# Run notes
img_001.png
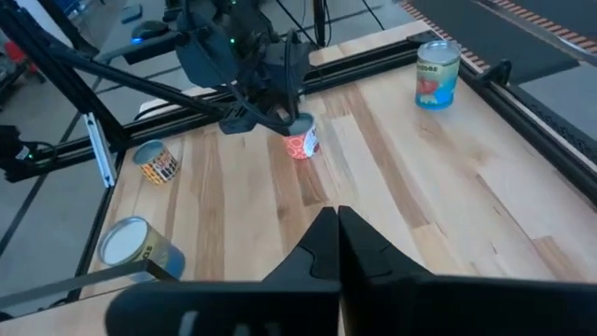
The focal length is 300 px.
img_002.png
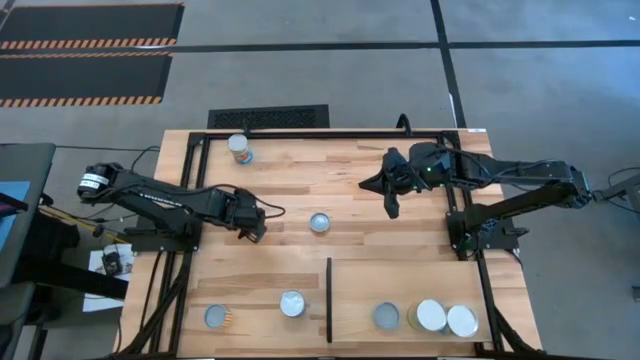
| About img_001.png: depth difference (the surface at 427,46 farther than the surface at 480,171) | 7.2 cm |
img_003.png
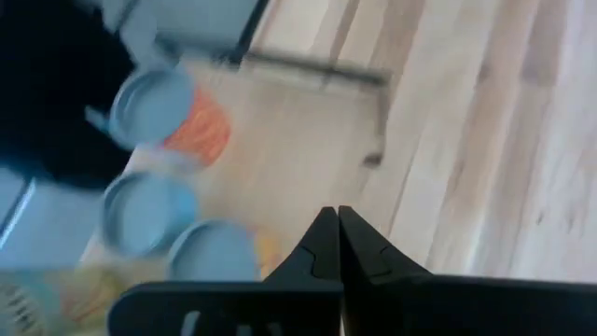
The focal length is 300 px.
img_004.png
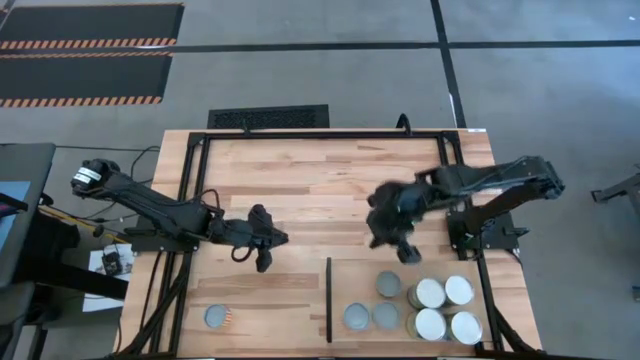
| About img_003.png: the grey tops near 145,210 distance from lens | 22.1 cm |
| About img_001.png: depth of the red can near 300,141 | 51.2 cm |
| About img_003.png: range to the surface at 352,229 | 8.5 cm |
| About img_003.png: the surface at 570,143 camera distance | 32.4 cm |
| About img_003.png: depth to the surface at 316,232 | 8.3 cm |
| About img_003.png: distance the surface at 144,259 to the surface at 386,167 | 26.8 cm |
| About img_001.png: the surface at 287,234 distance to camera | 44.9 cm |
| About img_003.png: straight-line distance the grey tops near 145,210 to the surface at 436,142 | 31.1 cm |
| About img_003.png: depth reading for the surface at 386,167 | 36.2 cm |
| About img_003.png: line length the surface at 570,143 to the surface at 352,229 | 36.8 cm |
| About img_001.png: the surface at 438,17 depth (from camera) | 256.1 cm |
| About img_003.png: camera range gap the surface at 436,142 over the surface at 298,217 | 13.9 cm |
